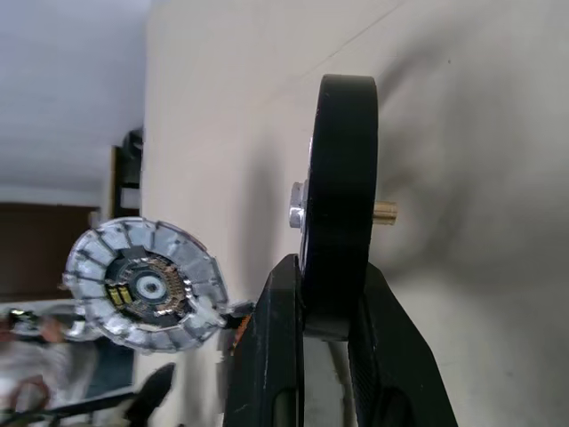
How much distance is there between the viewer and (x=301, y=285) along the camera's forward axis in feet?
0.252

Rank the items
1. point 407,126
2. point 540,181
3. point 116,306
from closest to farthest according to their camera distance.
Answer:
point 540,181, point 407,126, point 116,306

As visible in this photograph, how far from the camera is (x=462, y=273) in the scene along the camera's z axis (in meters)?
0.114

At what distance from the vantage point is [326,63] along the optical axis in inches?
7.49

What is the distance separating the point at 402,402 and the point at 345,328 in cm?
2.0

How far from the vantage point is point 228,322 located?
0.678 ft

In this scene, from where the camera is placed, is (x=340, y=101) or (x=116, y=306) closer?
(x=340, y=101)

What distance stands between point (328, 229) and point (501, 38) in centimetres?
9.3

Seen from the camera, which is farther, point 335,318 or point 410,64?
point 410,64

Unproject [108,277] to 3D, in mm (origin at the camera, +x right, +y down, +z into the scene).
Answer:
(-99, 37, 200)

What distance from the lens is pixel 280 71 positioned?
237 millimetres

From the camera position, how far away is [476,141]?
0.375 ft

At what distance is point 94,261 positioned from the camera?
7.64 inches

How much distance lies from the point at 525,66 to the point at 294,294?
0.097 m

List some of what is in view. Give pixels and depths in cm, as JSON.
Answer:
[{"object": "spoked rotor", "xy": [339, 205], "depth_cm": 6.9}]

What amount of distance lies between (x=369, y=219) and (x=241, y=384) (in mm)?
39

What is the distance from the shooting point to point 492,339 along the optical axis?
4.13 inches

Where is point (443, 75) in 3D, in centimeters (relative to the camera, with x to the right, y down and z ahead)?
(5.9, -5.0, 12.6)
